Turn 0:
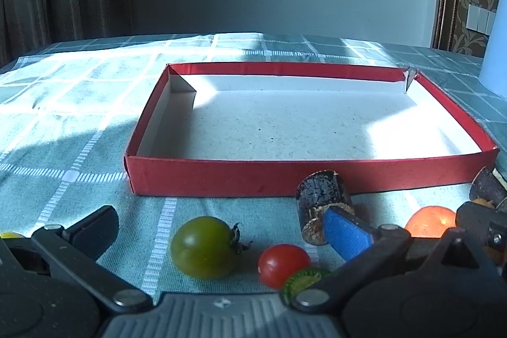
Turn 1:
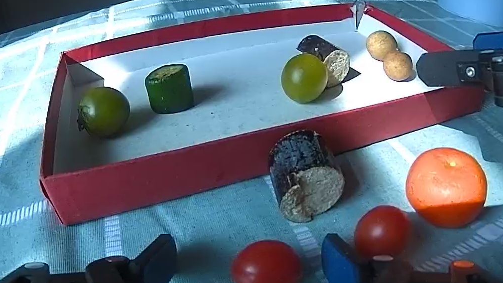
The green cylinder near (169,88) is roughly 1.3 in across.
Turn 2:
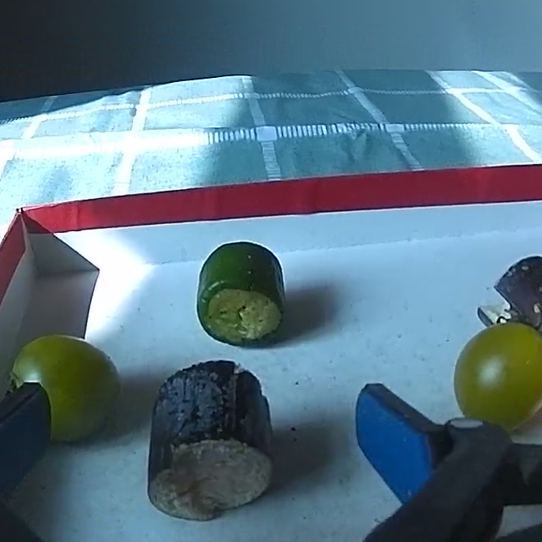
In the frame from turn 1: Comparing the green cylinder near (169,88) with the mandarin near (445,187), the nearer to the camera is the mandarin.
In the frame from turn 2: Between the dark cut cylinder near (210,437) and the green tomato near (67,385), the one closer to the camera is the dark cut cylinder.
